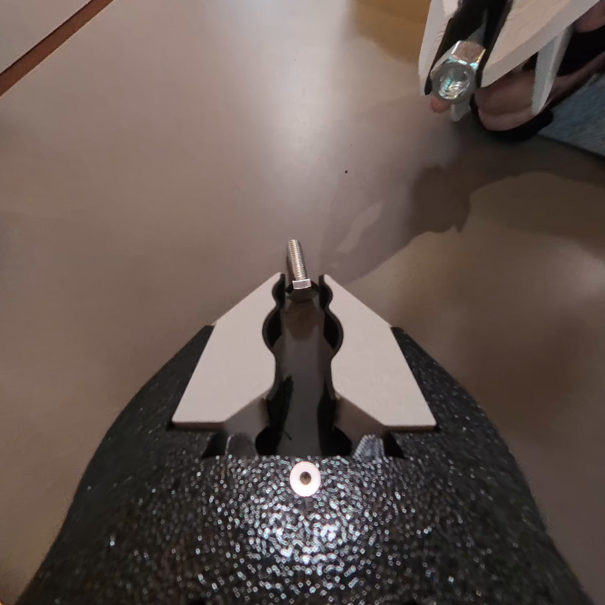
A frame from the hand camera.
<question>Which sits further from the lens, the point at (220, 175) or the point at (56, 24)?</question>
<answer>the point at (56, 24)</answer>
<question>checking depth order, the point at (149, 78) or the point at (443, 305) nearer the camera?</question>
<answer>the point at (443, 305)</answer>
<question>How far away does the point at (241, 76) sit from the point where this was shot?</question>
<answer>approx. 217 mm</answer>
